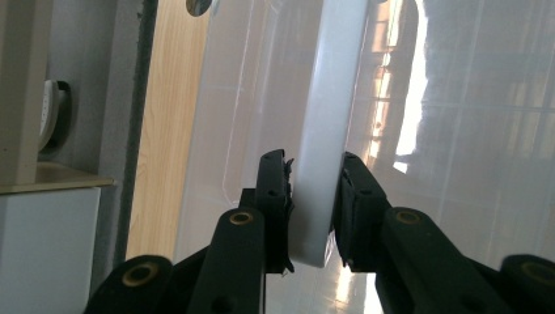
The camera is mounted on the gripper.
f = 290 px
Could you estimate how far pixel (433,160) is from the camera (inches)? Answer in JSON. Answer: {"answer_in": 10.6}
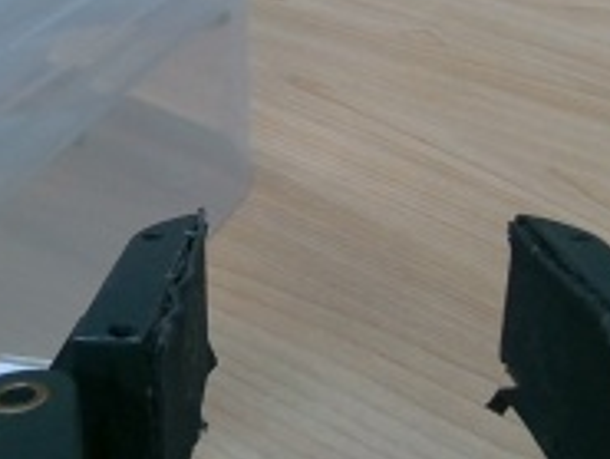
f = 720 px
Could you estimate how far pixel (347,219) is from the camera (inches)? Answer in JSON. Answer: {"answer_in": 10.4}
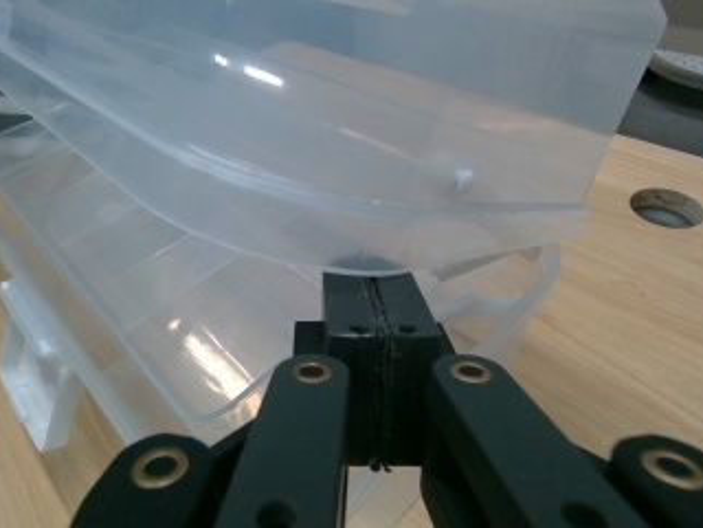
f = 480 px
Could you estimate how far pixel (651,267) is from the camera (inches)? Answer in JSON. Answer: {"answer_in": 13.2}
